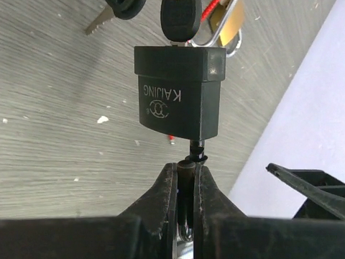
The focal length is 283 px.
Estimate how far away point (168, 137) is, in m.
0.36
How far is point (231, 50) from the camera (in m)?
0.38
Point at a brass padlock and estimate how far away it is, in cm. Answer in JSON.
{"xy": [232, 22], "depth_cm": 31.9}
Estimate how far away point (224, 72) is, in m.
0.15
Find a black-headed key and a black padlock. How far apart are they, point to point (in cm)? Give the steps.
Black-headed key: at (180, 12), depth: about 14.3 cm
Black padlock: at (177, 97), depth: about 14.4 cm
Gap in the image plane: about 4.4 cm
Depth gap = 14.4 - 14.3 = 0.1 cm
Straight-line distance = sqrt(gap in the image plane^2 + depth gap^2) = sqrt(4.4^2 + 0.1^2) = 4.4 cm
